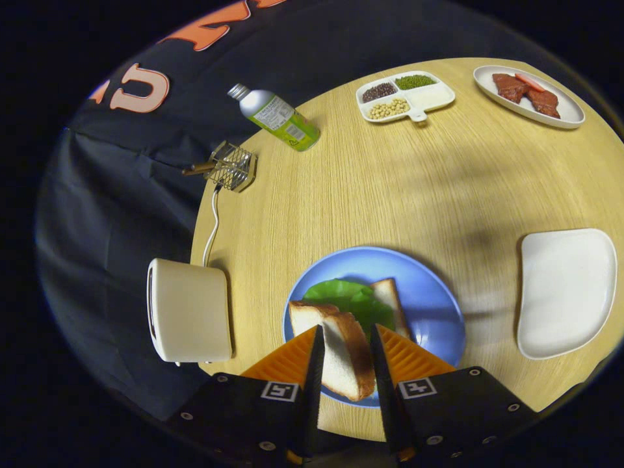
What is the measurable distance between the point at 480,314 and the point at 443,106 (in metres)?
0.310

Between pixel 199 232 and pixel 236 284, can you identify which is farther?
pixel 199 232

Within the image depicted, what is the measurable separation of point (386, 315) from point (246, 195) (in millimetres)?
415

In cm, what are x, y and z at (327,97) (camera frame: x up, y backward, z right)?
(38.3, -42.1, 2.1)

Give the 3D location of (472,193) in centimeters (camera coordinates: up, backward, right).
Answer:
(5.1, -17.0, 16.1)

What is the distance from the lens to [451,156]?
7.64 inches

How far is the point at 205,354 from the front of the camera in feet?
0.983

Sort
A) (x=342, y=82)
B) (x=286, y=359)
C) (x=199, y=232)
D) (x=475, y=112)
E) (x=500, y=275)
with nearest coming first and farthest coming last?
(x=286, y=359), (x=500, y=275), (x=475, y=112), (x=342, y=82), (x=199, y=232)

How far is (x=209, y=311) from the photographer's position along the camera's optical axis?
34.5 cm

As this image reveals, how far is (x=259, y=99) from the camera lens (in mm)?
260

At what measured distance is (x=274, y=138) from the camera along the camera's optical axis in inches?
19.49

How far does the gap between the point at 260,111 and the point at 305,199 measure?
18.1cm

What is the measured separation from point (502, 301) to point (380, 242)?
0.493ft

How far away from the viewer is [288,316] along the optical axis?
9.69 inches

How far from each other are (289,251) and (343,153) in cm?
19.5

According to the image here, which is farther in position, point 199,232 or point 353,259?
point 199,232

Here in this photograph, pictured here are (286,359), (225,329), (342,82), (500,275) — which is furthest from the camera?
(342,82)

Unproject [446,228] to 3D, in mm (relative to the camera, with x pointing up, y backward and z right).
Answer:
(8, -183, 133)

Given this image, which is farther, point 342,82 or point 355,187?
point 342,82

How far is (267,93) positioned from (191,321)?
45.1cm

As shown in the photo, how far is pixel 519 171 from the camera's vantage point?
0.436 ft

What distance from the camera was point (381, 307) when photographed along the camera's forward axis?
17.9cm

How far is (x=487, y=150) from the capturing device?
0.533ft
